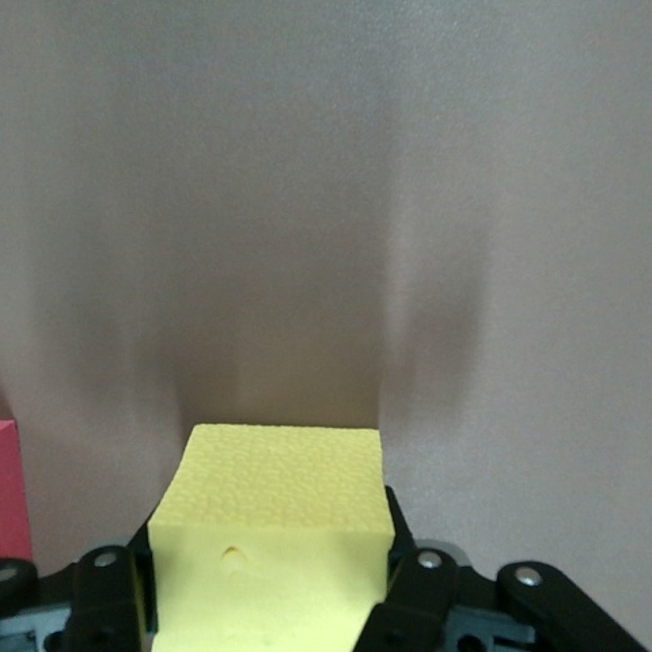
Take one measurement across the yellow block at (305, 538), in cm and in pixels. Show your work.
Real span ≈ 5.4 cm
Endpoints: (151, 538), (391, 538)
Apparent span = 391 - 151 = 240 px
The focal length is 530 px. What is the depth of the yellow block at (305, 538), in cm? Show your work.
Distance from the camera = focal length * real span / apparent span = 530 * 5.4 / 240 = 11.9 cm
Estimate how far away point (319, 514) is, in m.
0.12
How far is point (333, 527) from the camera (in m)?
0.12
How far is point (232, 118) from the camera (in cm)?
15.9
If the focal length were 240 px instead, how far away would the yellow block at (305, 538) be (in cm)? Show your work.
Distance from the camera = focal length * real span / apparent span = 240 * 5.4 / 240 = 5.4 cm
